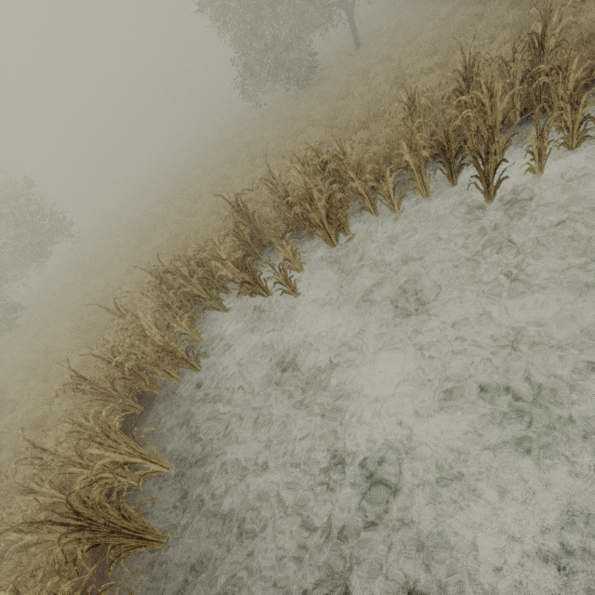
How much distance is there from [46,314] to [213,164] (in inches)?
569

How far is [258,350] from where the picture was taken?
6.32m

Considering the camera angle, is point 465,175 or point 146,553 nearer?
point 146,553

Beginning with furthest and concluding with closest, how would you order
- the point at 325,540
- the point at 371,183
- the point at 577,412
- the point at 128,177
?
the point at 128,177 → the point at 371,183 → the point at 325,540 → the point at 577,412

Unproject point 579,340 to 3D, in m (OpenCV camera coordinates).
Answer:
(3.40, 0.52, 3.58)

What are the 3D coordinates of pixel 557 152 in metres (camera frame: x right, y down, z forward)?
(4.81, -2.68, 5.51)

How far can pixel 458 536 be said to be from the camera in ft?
9.87

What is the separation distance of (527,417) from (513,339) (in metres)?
1.04

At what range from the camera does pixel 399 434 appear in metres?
3.90

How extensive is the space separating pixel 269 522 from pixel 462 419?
2.84m

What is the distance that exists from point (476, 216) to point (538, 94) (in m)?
2.80

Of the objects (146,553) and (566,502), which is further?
(146,553)

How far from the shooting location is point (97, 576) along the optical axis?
4.63m

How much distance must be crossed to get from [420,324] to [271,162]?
1151 cm

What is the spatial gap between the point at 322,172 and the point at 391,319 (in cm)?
423

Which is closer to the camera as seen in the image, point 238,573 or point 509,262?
point 238,573

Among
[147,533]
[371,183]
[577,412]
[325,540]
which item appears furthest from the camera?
[371,183]

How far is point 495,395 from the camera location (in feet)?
12.0

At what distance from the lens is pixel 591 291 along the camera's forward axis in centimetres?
387

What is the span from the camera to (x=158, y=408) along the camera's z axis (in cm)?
669

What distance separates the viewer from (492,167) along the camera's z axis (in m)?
5.10

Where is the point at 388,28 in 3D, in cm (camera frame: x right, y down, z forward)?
(580, -1723, 1905)

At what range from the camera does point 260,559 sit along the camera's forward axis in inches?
146
